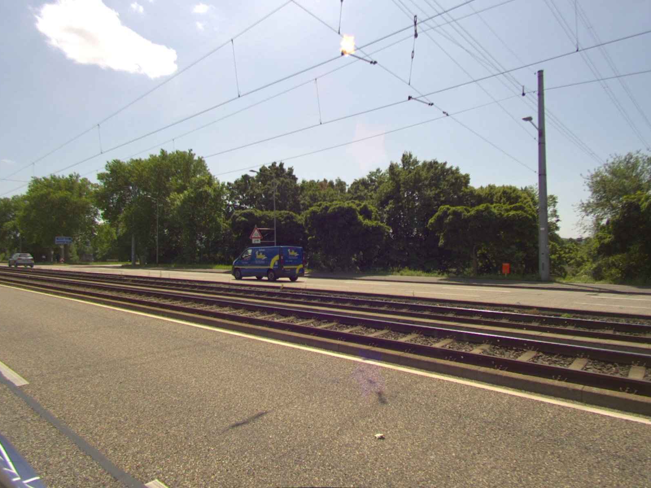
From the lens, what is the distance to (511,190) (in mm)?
41344

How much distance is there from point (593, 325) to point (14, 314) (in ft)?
43.8

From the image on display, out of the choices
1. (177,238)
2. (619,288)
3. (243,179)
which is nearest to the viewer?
(619,288)

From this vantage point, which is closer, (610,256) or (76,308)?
(76,308)

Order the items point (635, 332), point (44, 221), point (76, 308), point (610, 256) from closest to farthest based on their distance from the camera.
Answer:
point (635, 332) < point (76, 308) < point (610, 256) < point (44, 221)

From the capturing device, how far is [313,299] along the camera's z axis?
13668 millimetres

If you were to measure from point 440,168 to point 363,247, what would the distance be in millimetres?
19243

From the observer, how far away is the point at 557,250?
1616 inches

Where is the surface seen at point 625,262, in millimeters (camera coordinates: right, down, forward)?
(16085, 959, 21952)

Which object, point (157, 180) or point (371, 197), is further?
point (157, 180)

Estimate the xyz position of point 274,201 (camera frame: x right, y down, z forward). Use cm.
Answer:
(-553, -448, 4412)

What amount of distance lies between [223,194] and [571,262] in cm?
3845

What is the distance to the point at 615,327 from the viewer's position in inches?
324

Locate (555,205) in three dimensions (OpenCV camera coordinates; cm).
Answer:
(2554, -419, 4536)

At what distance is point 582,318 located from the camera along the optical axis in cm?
866

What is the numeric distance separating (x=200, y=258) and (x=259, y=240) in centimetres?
2258

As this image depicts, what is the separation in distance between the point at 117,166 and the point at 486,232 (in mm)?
56609

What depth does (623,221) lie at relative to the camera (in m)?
19.6

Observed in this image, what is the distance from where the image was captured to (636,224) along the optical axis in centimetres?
1973

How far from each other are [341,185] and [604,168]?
35290 mm

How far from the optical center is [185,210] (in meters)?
48.6

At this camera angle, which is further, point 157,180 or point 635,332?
point 157,180

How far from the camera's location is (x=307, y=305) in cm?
1186
